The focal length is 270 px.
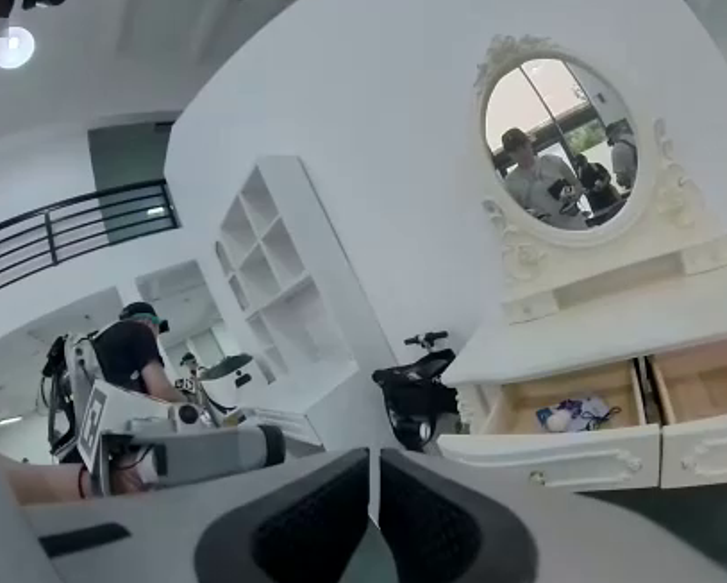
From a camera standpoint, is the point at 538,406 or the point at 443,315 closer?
the point at 538,406

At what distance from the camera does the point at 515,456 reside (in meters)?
0.36

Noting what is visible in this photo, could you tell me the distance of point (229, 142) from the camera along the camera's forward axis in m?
1.82

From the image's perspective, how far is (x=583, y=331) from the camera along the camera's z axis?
21.10 inches

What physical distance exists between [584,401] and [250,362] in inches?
102.55

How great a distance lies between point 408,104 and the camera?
3.087ft

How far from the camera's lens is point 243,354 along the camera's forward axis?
2519 millimetres

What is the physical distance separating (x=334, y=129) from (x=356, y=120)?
0.452 feet

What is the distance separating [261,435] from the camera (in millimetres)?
132

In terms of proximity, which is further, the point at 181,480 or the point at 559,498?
the point at 181,480

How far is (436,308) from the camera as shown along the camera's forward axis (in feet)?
3.79

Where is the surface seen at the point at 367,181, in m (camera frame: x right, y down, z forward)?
(0.013, -0.498, 1.192)

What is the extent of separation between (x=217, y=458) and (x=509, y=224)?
96.0 cm

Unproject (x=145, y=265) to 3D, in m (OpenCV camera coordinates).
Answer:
(-2.552, -0.356, 2.721)

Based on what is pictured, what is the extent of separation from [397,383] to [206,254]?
2719 millimetres

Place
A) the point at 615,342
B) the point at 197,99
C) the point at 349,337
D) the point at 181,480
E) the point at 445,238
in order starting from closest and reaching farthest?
the point at 181,480
the point at 615,342
the point at 445,238
the point at 349,337
the point at 197,99

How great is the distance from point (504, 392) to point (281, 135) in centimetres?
166.0

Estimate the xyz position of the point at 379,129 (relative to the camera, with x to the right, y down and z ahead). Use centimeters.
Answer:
(6.2, -68.2, 106.2)

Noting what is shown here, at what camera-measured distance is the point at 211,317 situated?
12.527 feet

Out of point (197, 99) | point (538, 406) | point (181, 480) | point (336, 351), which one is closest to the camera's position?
point (181, 480)

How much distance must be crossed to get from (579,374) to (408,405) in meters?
0.61

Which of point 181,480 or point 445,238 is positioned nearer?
point 181,480

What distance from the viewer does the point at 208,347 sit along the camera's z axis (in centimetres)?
368.9
